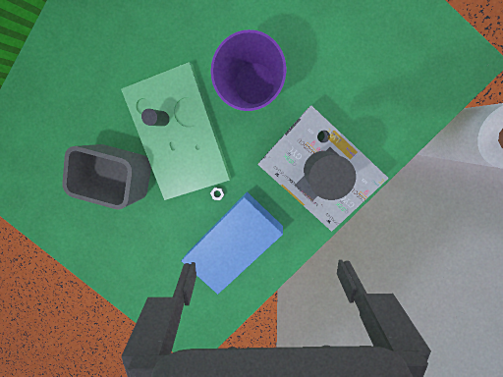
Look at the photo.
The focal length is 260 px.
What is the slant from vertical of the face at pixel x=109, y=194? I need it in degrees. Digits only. 2
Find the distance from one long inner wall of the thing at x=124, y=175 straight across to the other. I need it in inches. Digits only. 2.6
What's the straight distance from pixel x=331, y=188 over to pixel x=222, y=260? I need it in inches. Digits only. 8.4
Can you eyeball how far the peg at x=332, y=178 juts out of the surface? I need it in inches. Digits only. 2.7
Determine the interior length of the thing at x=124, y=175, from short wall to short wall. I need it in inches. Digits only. 3.6
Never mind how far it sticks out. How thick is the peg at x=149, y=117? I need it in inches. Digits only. 0.9
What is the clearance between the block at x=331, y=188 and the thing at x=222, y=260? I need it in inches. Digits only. 2.0
